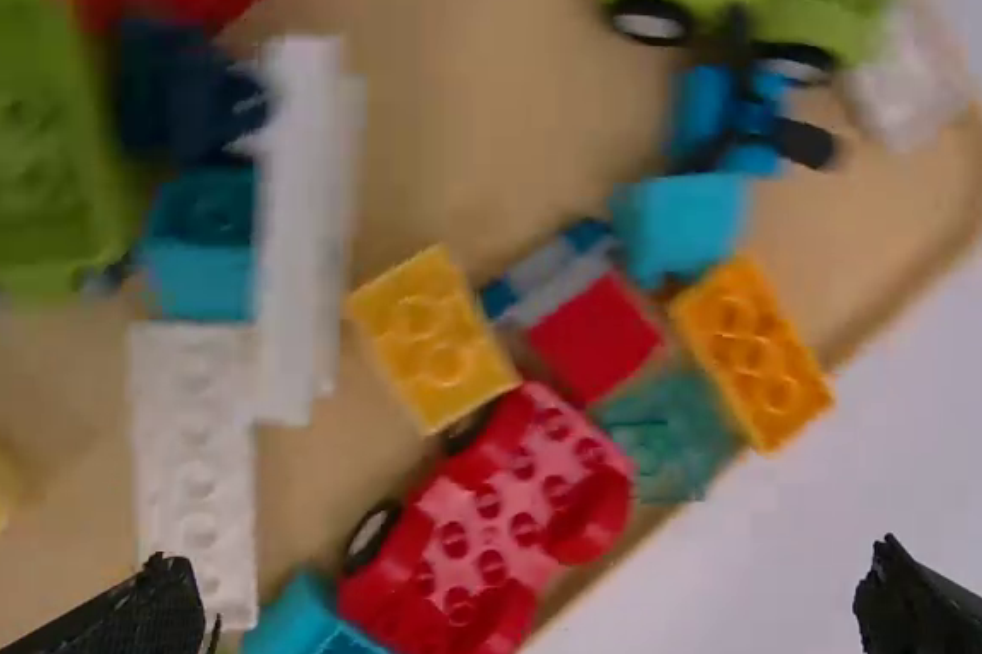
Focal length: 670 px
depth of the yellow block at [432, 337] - 19.7 cm
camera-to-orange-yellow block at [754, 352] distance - 22.0 cm
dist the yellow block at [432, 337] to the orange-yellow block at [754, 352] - 10.6 cm
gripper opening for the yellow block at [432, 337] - 3.5 cm
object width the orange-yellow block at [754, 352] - 3.3 cm
